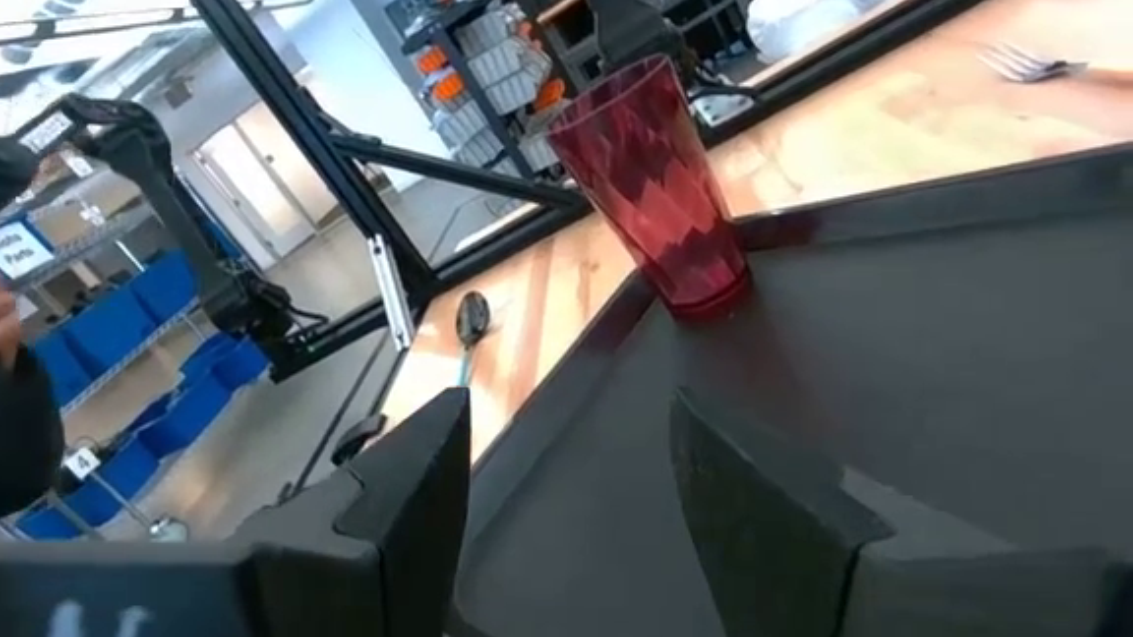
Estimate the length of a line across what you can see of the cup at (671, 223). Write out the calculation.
Real span ≈ 18.1 cm
Edge pixels: (601, 82), (716, 313)
Apparent span = √((716 − 601)² + (313 − 82)²) = 258 px
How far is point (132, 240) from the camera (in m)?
3.586
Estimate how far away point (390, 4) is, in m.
4.799
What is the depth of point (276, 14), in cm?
480.0
